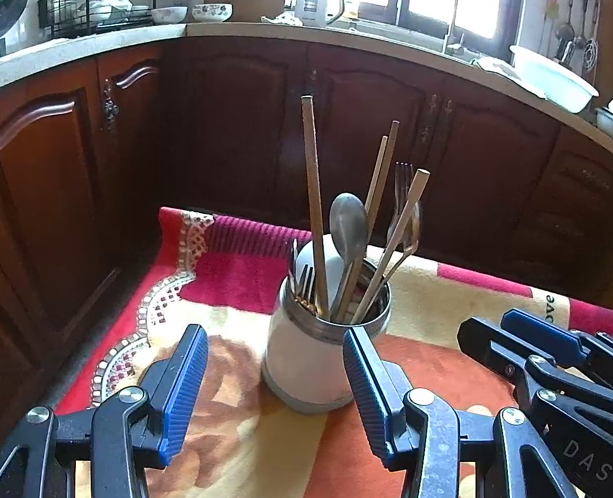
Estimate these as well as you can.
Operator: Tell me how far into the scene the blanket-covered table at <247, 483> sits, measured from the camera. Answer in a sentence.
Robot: In camera coordinates, the blanket-covered table at <247, 483> has a depth of 0.221m.
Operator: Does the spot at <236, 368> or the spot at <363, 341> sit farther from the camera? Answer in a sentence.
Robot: Of the pair the spot at <236, 368> and the spot at <363, 341>, the one farther out is the spot at <236, 368>.
